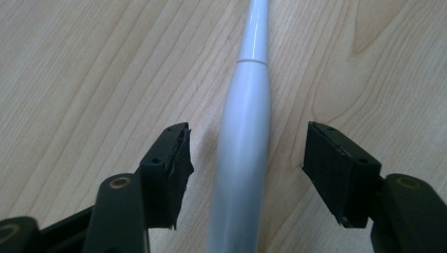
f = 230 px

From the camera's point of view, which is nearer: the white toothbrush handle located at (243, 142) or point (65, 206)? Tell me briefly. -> Closer: the white toothbrush handle located at (243, 142)
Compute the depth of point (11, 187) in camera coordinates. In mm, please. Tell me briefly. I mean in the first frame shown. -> Its depth is about 139mm.
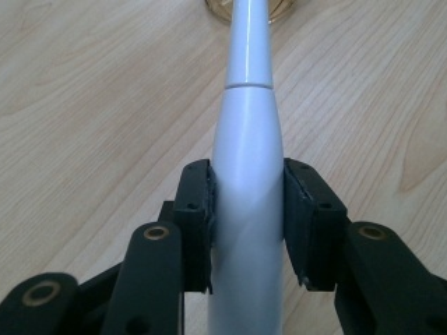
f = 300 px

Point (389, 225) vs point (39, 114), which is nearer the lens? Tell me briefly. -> That's point (389, 225).
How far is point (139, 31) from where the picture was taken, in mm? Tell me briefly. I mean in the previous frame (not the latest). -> Around 135mm.
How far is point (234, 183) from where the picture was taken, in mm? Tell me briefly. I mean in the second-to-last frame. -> It's about 103mm away.
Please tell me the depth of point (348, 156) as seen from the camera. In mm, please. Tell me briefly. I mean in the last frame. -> Around 178mm.
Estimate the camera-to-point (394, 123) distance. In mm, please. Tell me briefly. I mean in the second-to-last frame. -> Around 116mm.
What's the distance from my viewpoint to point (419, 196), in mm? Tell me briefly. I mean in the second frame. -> Depth: 168mm.
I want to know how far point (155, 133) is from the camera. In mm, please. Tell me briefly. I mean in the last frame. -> 192mm, roughly.
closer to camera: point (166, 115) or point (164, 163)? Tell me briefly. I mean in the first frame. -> The nearer one is point (164, 163).
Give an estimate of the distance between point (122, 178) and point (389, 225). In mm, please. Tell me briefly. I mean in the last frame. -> About 154mm.
